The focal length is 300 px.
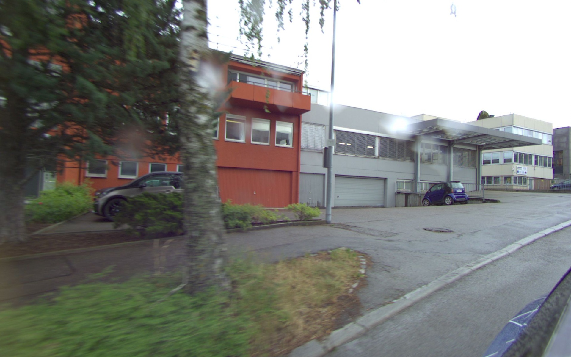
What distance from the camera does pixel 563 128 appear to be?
46317 millimetres

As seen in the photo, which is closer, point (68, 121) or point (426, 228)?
point (68, 121)

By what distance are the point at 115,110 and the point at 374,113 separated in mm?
22571

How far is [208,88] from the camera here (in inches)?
119

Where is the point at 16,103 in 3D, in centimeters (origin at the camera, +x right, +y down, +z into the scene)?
(-465, -121, 518)

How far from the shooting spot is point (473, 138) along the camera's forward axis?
26.9 m

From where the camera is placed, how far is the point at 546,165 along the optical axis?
41.8 meters

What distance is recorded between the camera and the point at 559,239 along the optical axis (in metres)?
7.25

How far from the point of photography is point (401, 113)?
26211mm

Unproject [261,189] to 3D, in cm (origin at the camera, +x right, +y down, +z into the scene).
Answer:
(-136, 93, 1980)

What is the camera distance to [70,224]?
316 inches

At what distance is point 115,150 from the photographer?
536cm

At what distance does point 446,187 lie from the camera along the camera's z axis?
19.1 meters

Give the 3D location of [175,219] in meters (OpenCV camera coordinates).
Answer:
(-2.07, 0.84, 5.79)

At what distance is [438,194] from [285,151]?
10564mm

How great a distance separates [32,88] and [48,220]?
492 cm

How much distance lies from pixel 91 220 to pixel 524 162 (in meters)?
48.7

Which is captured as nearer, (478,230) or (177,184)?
(478,230)

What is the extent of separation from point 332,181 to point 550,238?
15820 millimetres

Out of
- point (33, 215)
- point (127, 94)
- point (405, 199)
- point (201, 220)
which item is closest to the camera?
point (127, 94)

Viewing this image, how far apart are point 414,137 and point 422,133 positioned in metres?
0.78

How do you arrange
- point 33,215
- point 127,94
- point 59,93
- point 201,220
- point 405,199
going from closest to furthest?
point 59,93
point 127,94
point 201,220
point 33,215
point 405,199

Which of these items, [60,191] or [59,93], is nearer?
[59,93]
